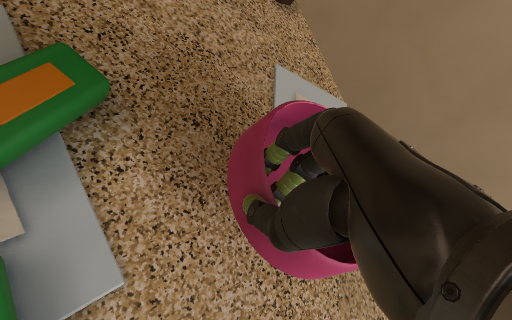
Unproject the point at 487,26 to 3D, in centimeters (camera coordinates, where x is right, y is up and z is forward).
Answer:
(70.9, 40.9, 77.7)

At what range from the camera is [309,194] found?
102 mm

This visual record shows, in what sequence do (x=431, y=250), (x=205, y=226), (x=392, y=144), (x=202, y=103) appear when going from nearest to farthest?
(x=431, y=250) → (x=392, y=144) → (x=205, y=226) → (x=202, y=103)

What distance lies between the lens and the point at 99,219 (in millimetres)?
224

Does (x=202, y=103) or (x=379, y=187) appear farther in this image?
(x=202, y=103)

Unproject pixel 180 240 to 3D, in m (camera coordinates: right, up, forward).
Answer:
(-0.076, -0.081, 0.255)

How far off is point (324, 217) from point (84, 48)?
304 millimetres

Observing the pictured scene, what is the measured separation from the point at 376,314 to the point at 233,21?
1.641 feet

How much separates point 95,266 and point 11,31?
225mm

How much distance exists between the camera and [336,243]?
102 mm

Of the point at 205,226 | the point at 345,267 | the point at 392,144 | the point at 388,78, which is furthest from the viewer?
the point at 388,78

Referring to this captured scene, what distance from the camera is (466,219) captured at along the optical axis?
0.214ft

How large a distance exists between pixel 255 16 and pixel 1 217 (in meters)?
0.443

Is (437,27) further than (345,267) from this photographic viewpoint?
Yes

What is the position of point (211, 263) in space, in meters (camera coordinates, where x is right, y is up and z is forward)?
(-0.046, -0.108, 0.264)

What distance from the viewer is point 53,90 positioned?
0.666ft

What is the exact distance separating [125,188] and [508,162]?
3.538ft

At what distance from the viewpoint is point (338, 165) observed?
0.340ft

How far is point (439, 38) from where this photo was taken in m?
0.871

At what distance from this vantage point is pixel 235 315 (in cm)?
25.9

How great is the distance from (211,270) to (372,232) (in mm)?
223

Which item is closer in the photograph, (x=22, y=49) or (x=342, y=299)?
(x=22, y=49)

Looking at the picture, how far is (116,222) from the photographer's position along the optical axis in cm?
23.0
